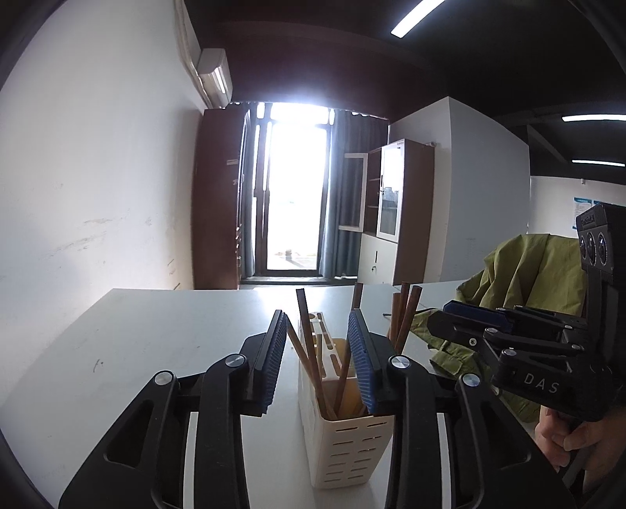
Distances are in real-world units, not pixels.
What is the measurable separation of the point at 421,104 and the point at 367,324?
3118 mm

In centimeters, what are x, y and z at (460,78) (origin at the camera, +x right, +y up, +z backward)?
(169.8, 215.4, -185.7)

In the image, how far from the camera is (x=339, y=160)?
3031mm

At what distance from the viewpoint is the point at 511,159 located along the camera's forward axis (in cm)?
206.3

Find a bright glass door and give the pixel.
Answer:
(292, 200)

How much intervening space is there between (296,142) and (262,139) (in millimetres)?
486

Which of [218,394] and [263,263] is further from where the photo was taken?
[263,263]

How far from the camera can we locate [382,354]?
0.092 m

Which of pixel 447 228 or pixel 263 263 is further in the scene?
pixel 263 263

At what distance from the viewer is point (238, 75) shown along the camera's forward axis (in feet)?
6.976

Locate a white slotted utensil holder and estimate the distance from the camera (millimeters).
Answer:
[344,443], 173 millimeters

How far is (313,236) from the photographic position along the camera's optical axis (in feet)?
11.328

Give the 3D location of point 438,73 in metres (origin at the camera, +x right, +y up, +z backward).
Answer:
(1.461, 2.258, -1.979)

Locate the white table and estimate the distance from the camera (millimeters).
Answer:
(157,345), 456 millimeters

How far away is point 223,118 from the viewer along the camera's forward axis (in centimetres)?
182.5

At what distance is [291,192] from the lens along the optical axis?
3.245 metres

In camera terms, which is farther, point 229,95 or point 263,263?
point 263,263

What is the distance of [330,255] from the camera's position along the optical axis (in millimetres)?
3302

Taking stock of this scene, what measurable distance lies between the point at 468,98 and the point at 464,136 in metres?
0.766

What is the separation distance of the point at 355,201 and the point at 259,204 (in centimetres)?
131.2
